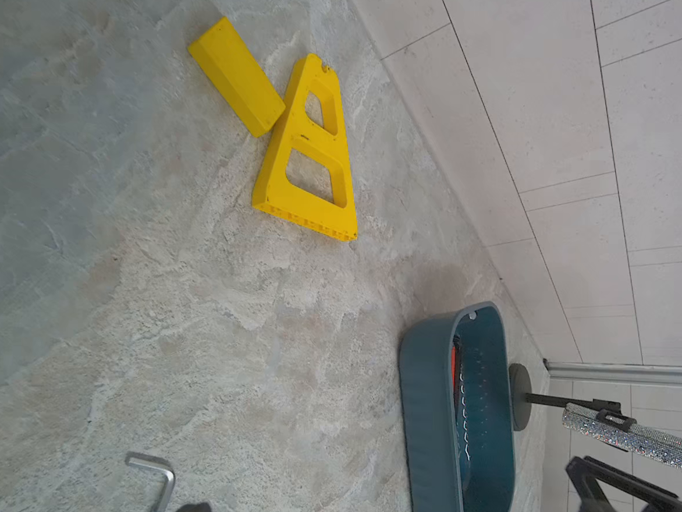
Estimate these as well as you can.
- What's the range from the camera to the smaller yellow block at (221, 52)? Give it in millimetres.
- Approximately 235 mm.
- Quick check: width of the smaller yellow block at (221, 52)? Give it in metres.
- Approximately 0.031 m.
